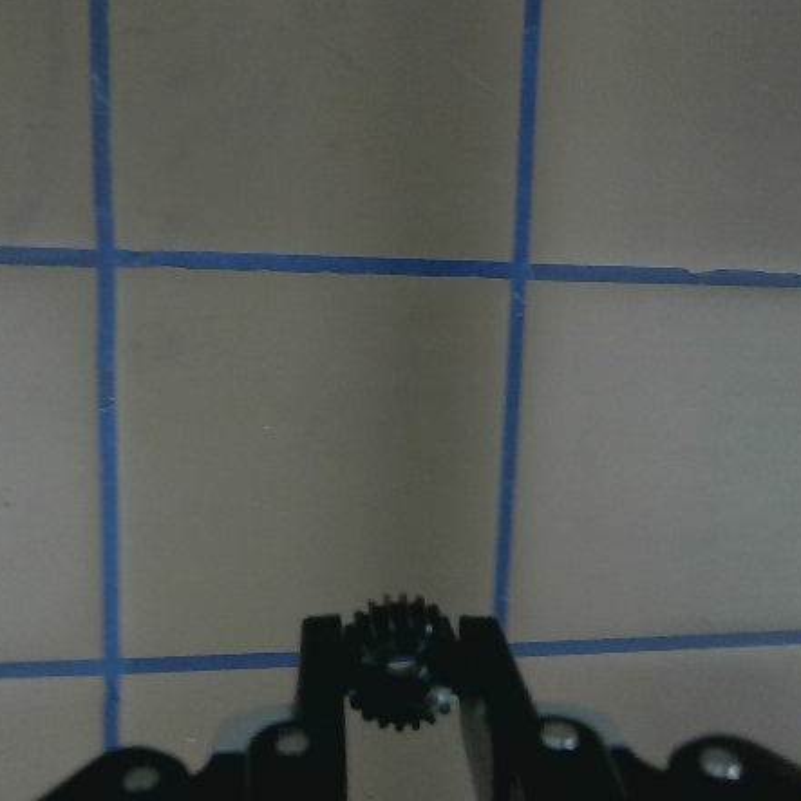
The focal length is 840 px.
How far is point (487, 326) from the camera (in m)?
0.502
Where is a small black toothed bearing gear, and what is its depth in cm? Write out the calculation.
Location: (400, 642)
Edge pixels: (397, 599), (405, 725)
Apparent span = √((405 - 397)² + (725 - 599)²) = 126 px
Real span ≈ 2.2 cm
Depth = focal length · real span / apparent span = 840 · 2.2 / 126 = 14.7 cm
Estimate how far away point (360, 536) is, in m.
0.511
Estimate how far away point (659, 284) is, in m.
0.513
